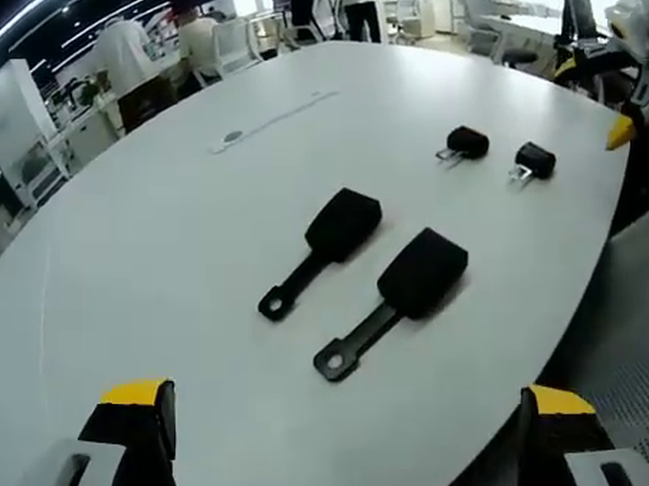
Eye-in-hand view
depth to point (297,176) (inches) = 15.8
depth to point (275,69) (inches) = 31.0
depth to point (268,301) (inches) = 10.9
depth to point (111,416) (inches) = 2.6
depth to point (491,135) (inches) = 15.7
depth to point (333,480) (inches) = 6.7
